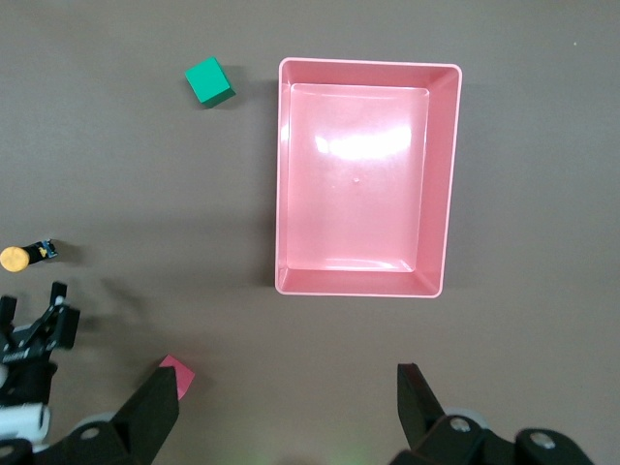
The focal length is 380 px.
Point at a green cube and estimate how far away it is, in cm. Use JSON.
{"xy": [207, 79], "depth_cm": 53.2}
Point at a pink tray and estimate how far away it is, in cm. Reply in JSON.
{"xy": [366, 136], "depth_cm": 59.5}
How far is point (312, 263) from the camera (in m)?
0.632
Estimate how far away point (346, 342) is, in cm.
66.1
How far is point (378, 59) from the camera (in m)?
0.575
